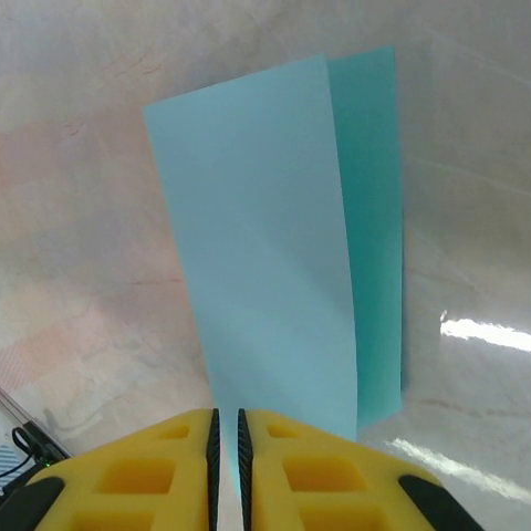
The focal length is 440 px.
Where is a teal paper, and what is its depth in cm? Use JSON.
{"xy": [363, 80], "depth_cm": 10.6}
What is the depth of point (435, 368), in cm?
12.3
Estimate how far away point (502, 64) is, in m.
0.086
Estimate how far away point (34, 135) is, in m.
0.244
